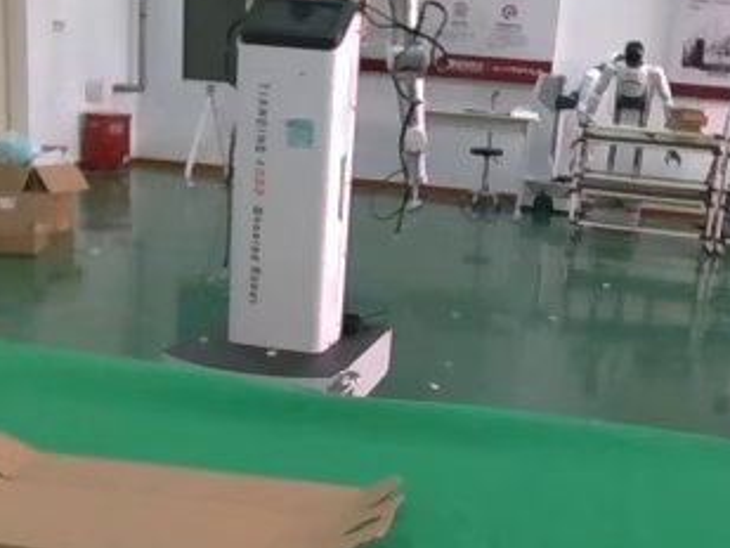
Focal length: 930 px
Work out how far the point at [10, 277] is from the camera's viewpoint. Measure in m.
The point at [10, 277] sits about 4.52 m away.
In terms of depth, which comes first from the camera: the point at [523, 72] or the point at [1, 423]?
The point at [1, 423], it seems.
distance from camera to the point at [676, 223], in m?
Somewhere near 6.09 m.
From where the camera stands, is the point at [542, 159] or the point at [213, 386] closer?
the point at [213, 386]
